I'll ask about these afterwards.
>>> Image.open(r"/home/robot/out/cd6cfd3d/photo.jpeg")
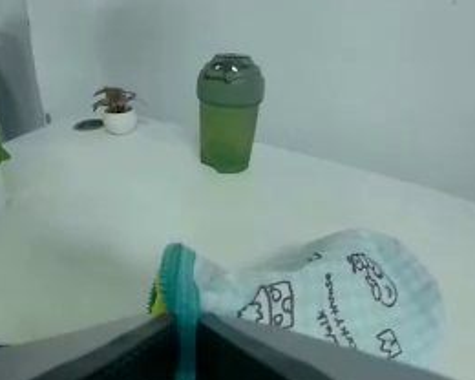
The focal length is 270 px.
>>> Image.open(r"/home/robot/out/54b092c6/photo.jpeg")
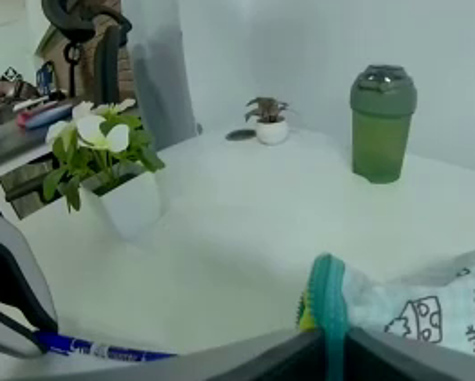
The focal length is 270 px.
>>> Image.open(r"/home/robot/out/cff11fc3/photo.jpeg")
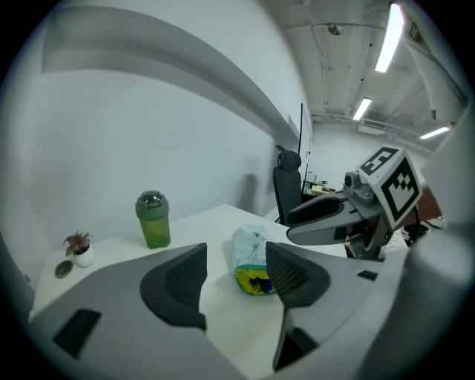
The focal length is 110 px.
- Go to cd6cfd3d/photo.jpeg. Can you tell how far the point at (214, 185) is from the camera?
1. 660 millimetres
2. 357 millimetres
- 2.
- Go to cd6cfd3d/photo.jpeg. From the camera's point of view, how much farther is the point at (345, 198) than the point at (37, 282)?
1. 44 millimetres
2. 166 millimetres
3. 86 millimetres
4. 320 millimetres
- 2.
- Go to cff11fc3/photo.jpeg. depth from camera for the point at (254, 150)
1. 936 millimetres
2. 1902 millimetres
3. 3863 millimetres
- 1.
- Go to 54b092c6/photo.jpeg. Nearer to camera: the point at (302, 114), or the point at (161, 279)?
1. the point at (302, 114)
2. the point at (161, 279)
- 2.
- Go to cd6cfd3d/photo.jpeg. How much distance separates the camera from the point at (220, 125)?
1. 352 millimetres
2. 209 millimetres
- 1.
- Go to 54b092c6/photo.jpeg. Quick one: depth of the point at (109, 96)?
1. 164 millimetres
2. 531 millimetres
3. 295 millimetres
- 2.
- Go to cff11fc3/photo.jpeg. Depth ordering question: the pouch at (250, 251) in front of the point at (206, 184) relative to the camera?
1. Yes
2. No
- 1.
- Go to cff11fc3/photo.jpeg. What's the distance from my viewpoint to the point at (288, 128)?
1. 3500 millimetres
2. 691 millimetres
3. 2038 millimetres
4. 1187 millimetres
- 4.
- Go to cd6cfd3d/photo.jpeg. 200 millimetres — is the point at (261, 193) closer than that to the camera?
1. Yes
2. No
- 2.
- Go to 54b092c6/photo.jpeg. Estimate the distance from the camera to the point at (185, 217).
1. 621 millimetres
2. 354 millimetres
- 2.
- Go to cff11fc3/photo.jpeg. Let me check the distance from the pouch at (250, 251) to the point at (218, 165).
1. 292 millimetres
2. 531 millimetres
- 2.
